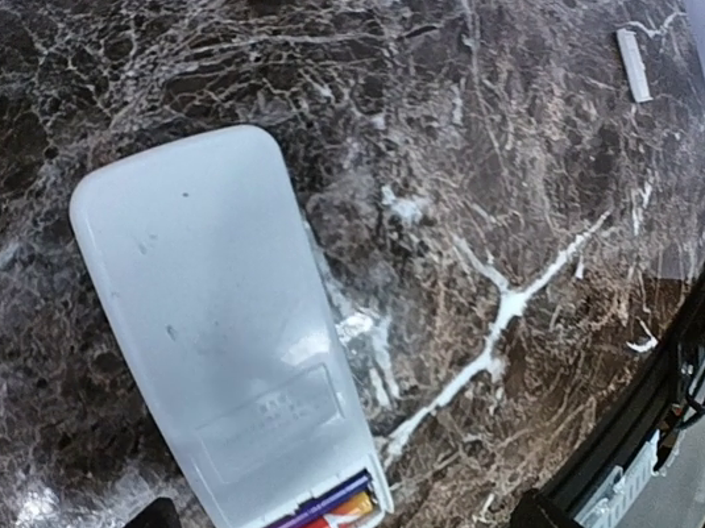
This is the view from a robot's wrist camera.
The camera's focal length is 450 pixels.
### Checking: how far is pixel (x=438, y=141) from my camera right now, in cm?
I'd estimate 15.7 centimeters.

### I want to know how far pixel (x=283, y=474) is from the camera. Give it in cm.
11.5 centimeters.

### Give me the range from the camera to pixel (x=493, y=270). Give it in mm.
Approximately 175 millimeters.

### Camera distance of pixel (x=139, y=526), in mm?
About 72 millimeters.

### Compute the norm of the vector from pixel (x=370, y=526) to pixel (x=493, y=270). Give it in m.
They're about 0.107 meters apart.

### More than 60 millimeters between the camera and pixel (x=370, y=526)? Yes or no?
yes

